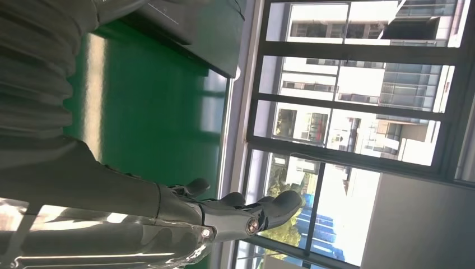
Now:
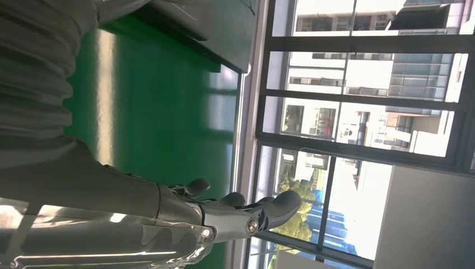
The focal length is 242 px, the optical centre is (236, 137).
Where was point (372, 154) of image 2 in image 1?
[362, 161]
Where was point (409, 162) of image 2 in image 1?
[397, 170]
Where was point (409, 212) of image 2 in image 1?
[395, 218]
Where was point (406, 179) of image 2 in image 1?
[394, 186]
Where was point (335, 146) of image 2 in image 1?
[325, 152]
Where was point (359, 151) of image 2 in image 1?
[349, 157]
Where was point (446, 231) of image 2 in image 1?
[431, 238]
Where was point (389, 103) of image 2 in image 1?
[379, 111]
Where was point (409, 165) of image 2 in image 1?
[396, 172]
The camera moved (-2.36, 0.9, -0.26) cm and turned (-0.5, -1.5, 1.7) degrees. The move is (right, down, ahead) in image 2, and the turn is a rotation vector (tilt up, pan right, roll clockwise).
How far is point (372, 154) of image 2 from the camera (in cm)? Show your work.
Match in image 1: (362, 161)
Lens distortion: small
With the camera's turn undone = (362, 161) rotated by (0.5, 1.5, -1.7) degrees = (371, 155)
Shift in x = 371 − 372 = -1 px, too small to triangulate
Depth ≈ 265.6 cm
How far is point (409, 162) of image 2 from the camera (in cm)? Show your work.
Match in image 1: (397, 170)
Lens distortion: small
With the camera's turn undone = (397, 170) rotated by (0.5, 1.5, -1.7) degrees = (407, 163)
Shift in x = 407 − 409 = -2 px, too small to triangulate
Depth ≈ 254.2 cm
